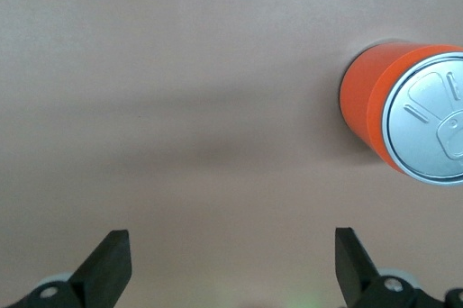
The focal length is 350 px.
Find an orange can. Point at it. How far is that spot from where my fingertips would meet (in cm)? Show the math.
Where the fingertips would meet: pixel (233, 233), depth ≈ 16.4 cm
Orange can: pixel (435, 109), depth ≈ 41.3 cm
Forward = object depth − fingertip depth = 41.3 − 16.4 = 24.9 cm
Right of the fingertips ≈ 22.4 cm
Down from the fingertips ≈ -5.7 cm
Straight-line distance = √(forward² + right² + down²) = √(24.9² + 22.4² + (-5.7)²) = 34.0 cm
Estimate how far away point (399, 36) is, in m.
0.591
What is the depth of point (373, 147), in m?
0.472
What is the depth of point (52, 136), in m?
0.652
